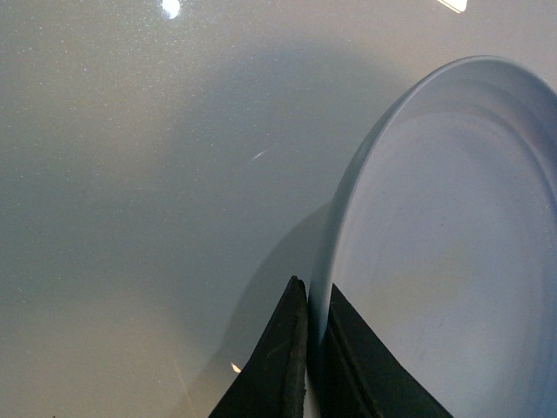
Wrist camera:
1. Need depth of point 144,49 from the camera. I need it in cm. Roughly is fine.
15 centimetres.
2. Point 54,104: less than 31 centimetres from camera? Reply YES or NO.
YES.
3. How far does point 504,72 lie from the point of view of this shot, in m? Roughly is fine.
0.14 metres.
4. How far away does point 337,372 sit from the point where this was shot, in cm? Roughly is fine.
7 centimetres.
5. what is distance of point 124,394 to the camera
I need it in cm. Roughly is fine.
14 centimetres.
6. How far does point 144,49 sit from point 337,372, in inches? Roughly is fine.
6 inches.
